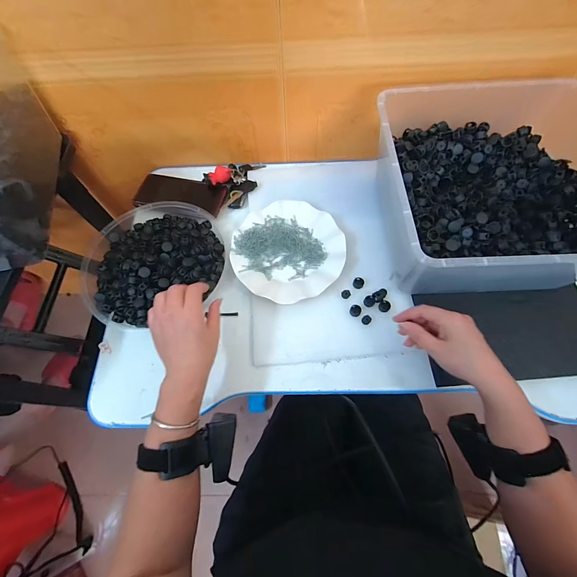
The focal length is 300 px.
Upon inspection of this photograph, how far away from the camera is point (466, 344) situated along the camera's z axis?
33.2cm

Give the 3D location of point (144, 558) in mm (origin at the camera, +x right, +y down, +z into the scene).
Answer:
(-133, 248, 272)

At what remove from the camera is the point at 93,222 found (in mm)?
609

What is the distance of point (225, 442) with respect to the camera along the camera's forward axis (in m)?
0.349

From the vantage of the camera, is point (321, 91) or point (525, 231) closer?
point (525, 231)

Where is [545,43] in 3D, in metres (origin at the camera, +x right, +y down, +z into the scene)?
(0.374, -0.355, 0.430)

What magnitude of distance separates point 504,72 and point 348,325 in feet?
1.560

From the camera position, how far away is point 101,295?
0.466 meters

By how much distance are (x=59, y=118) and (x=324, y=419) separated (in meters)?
0.690

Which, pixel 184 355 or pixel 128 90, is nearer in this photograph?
pixel 184 355

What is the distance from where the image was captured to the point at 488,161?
18.28 inches

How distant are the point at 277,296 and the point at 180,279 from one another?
15.9 centimetres

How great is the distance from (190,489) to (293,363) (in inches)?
7.61

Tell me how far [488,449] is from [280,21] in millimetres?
587

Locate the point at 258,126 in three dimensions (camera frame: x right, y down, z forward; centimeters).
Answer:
(-5.5, -29.0, 53.1)

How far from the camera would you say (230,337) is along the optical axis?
0.456 metres

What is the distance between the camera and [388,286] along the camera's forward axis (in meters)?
0.460

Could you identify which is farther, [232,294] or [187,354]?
[232,294]

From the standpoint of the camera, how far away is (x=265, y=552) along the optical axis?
0.366 meters

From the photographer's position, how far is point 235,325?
1.519ft
